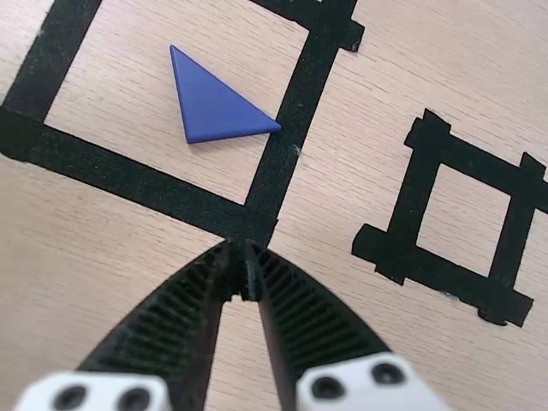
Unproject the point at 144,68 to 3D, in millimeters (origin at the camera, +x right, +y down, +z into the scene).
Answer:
(-61, -65, 191)

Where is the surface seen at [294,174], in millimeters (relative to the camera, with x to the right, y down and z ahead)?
(13, -14, 203)

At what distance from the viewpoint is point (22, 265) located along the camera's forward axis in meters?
0.172

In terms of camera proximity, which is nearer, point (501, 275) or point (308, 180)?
point (308, 180)

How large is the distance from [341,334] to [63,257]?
13.9 centimetres

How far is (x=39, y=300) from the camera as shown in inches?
6.78

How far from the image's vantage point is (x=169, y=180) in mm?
189

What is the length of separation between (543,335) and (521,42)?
0.179 meters

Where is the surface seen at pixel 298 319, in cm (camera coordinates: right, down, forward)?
(0.7, 3.0, 9.7)

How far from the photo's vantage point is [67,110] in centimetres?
18.2

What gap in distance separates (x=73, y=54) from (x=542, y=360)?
0.302m

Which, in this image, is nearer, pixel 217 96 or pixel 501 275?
pixel 217 96

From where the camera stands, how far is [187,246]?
0.617ft

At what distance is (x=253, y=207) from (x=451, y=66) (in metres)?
0.146

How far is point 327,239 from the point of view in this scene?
204 mm

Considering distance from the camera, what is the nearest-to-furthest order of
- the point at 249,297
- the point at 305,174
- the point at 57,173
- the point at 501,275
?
the point at 249,297, the point at 57,173, the point at 305,174, the point at 501,275

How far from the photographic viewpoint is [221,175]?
0.639 ft

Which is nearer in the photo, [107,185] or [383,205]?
[107,185]

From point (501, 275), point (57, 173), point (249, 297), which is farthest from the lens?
point (501, 275)

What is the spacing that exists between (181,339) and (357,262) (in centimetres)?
13.5

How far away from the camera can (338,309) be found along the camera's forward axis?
98 millimetres

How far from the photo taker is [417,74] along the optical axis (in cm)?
22.5

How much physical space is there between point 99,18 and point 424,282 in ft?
0.703
